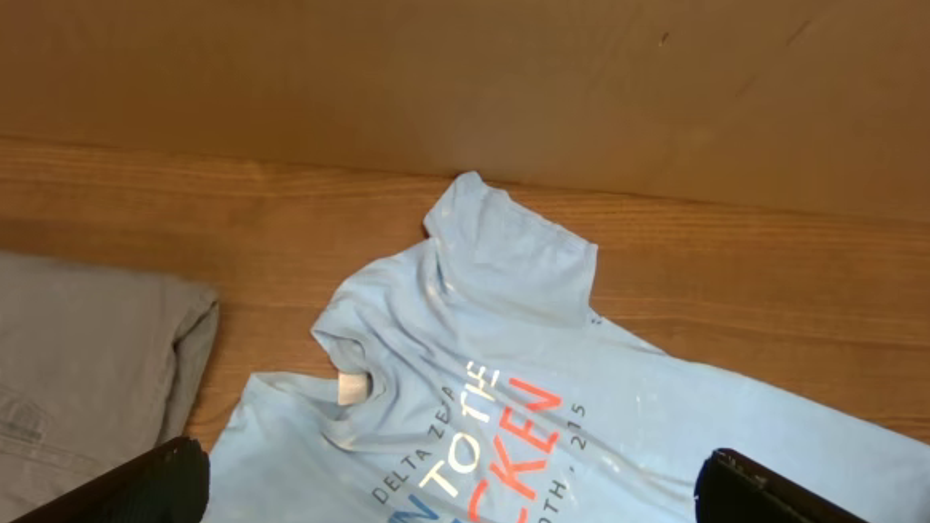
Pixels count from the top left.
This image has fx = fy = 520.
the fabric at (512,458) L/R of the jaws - right
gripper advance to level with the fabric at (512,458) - 30 cm
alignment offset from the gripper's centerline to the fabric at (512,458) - right: 5 cm, down: 30 cm
